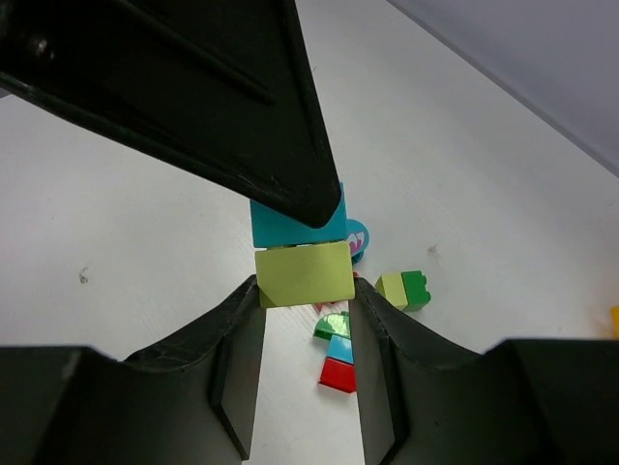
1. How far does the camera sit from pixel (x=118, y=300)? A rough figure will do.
Its depth is about 0.36 m.
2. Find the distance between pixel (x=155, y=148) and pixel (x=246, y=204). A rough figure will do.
Roughly 0.34 m in a straight line.
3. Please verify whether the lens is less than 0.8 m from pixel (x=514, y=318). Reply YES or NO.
YES.
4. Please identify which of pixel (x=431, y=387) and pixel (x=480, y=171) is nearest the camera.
pixel (x=431, y=387)
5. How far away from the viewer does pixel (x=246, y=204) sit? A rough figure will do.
It's about 0.42 m away.
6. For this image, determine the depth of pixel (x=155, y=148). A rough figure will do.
Estimated at 0.08 m.
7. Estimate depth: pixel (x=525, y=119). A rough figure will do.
I'd say 0.49 m.
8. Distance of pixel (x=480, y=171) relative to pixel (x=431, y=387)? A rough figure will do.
roughly 0.45 m
